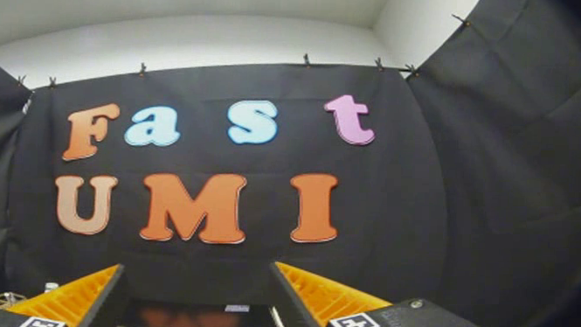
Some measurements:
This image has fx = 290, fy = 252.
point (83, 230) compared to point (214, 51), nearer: point (83, 230)
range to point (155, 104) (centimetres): 107.2
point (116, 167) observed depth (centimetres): 96.6
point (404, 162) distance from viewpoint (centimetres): 110.8
